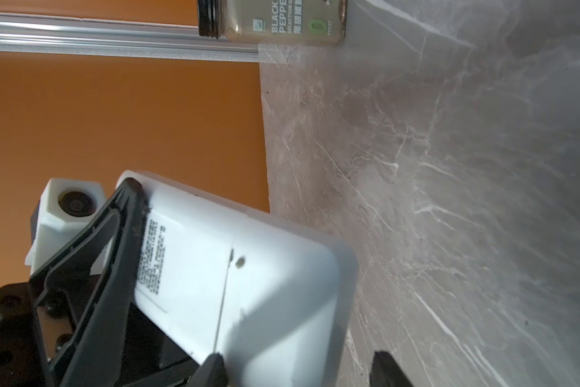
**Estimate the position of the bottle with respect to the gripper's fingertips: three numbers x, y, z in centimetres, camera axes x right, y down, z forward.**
-2.6, -16.8, 11.9

